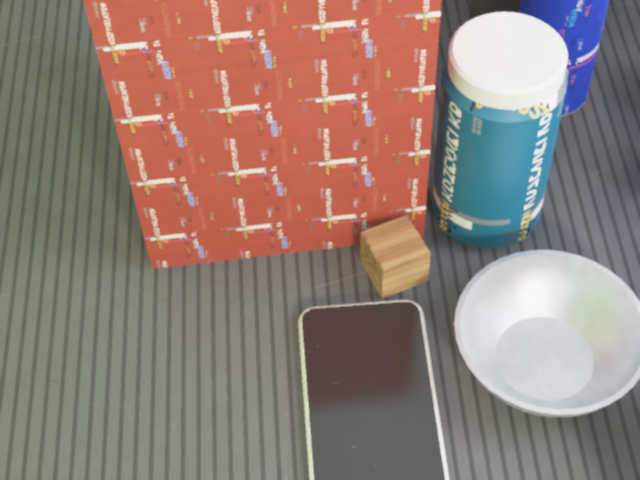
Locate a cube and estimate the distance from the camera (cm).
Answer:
(394, 256), 65.0 cm

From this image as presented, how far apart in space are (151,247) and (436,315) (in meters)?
0.174

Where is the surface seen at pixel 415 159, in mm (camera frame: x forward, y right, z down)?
(634, 54, -45)

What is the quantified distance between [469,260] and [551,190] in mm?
78

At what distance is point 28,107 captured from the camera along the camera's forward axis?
0.772 meters

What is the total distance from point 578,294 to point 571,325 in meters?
0.018

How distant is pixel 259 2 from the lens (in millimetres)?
530

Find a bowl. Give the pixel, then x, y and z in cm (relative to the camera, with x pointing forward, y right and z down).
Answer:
[550,333], at (64.7, 13.3, 5.4)

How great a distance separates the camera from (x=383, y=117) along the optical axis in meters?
0.603

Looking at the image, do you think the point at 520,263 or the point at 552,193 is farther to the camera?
the point at 552,193

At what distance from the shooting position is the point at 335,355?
637 mm

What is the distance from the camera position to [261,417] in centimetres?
62.4

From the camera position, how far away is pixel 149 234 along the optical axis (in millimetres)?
659

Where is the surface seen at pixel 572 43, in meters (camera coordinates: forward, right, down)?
(0.695, 0.156, -0.122)

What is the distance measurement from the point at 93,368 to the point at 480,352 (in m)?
0.221

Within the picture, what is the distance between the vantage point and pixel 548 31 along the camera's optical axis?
60.4 centimetres

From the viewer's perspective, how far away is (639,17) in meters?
0.809

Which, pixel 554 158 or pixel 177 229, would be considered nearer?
pixel 177 229

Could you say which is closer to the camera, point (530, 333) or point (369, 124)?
point (369, 124)
